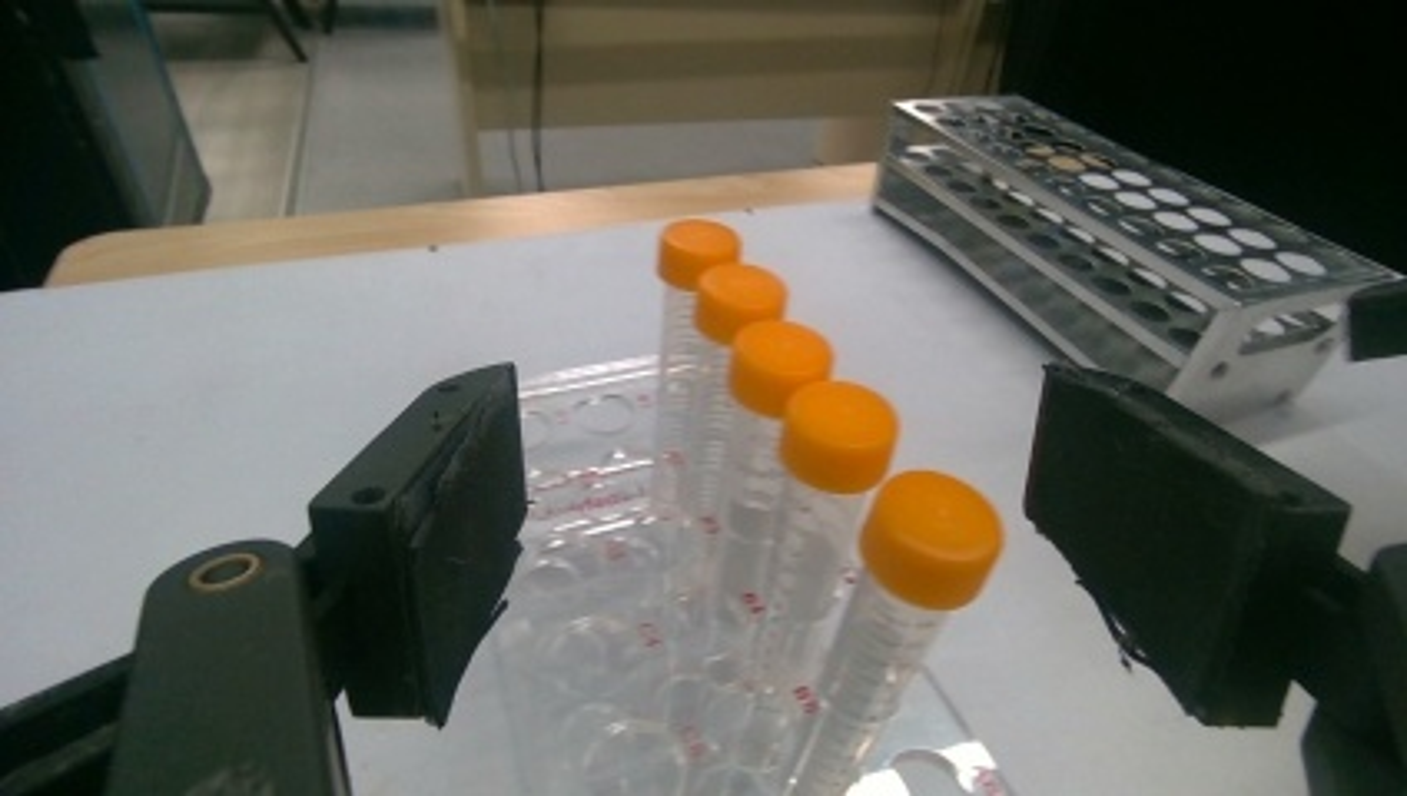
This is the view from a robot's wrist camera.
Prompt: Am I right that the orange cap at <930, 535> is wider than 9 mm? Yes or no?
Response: yes

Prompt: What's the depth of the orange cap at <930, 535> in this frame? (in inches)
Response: 4.3

